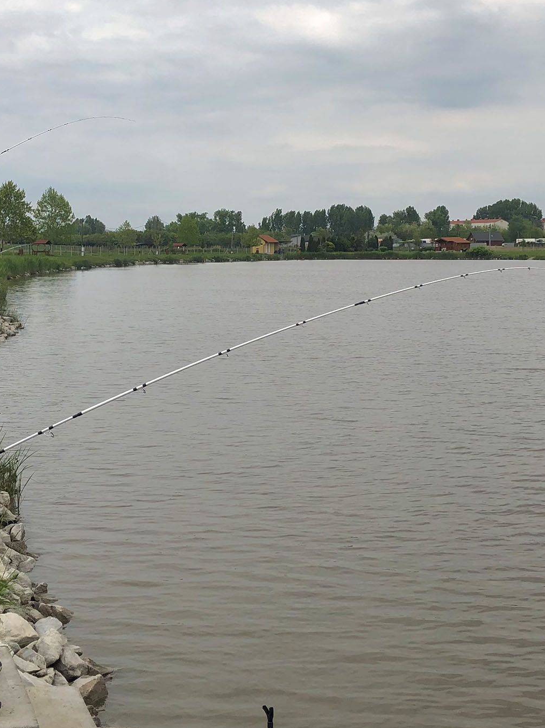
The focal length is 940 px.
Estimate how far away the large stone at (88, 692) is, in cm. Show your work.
Edges: (71, 685), (106, 685)
Physical size: about 23.7 cm
Apparent size = 106 - 71 = 35 px
Depth = focal length * physical size / apparent size = 940 * 23.7 / 35 = 636.5 cm
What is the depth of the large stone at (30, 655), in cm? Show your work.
Edges: (28, 644), (43, 669)
Physical size: about 19.2 cm
Apparent size = sqrt((43 - 28)^2 + (669 - 644)^2) = 29 px
Depth = focal length * physical size / apparent size = 940 * 19.2 / 29 = 622.3 cm
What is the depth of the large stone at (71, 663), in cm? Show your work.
Edges: (62, 651), (87, 673)
Physical size: about 23.8 cm
Apparent size = sqrt((87 - 62)^2 + (673 - 651)^2) = 33 px
Depth = focal length * physical size / apparent size = 940 * 23.8 / 33 = 677.9 cm
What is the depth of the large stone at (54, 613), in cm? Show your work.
Edges: (38, 606), (71, 618)
Physical size: about 28.9 cm
Apparent size = sqrt((71 - 38)^2 + (618 - 606)^2) = 35 px
Depth = focal length * physical size / apparent size = 940 * 28.9 / 35 = 776.2 cm
